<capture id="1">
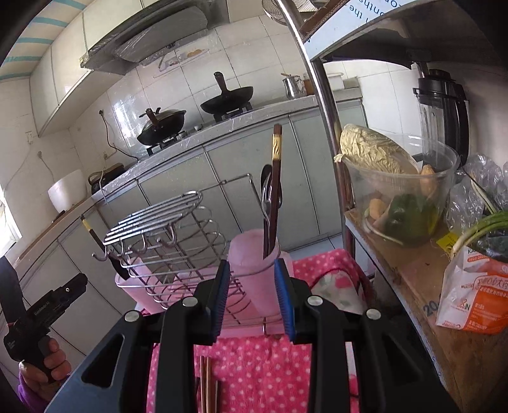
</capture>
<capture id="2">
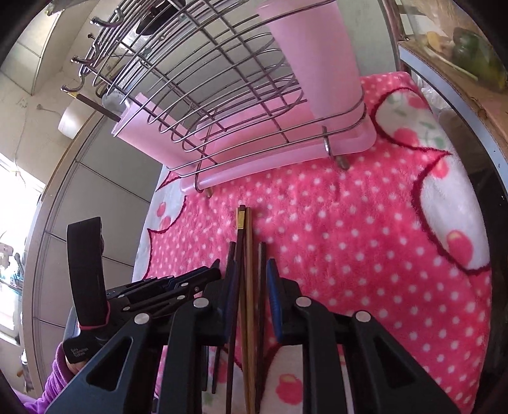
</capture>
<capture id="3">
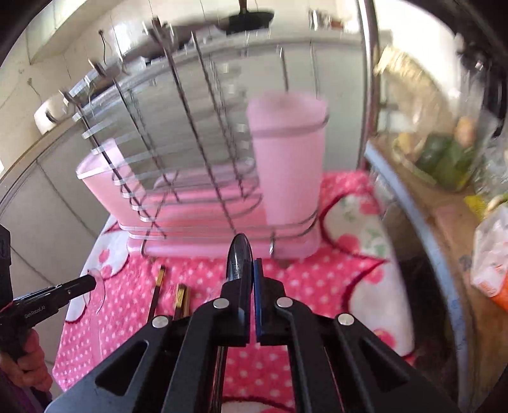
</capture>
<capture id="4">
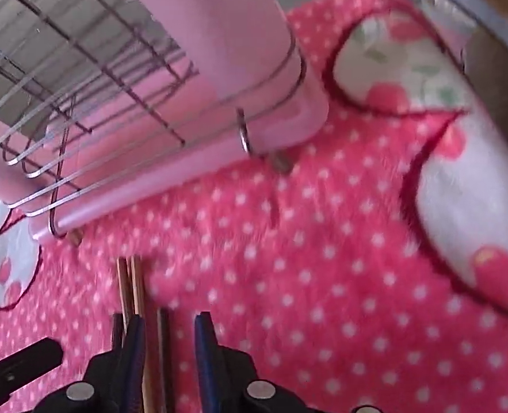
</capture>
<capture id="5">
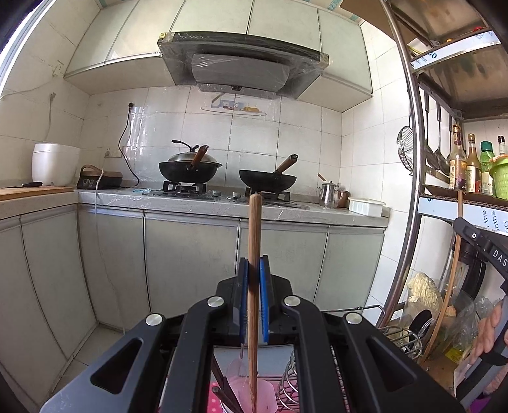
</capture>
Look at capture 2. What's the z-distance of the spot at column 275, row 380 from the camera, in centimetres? 14
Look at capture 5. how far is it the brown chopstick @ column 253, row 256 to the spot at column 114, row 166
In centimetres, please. 149
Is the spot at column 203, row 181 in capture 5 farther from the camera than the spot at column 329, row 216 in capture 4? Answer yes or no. yes
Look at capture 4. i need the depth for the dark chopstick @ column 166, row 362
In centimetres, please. 20
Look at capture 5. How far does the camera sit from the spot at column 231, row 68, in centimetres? 99
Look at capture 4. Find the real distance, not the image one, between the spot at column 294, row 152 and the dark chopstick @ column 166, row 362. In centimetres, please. 16
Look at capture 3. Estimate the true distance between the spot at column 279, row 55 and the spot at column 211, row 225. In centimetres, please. 73
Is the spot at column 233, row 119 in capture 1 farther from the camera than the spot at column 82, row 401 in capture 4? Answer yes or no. yes
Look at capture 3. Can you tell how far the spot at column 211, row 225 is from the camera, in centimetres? 24
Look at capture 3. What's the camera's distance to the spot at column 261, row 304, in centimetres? 8
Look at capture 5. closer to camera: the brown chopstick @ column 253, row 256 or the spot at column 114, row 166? brown chopstick @ column 253, row 256
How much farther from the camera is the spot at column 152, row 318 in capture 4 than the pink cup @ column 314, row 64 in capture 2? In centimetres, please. 11
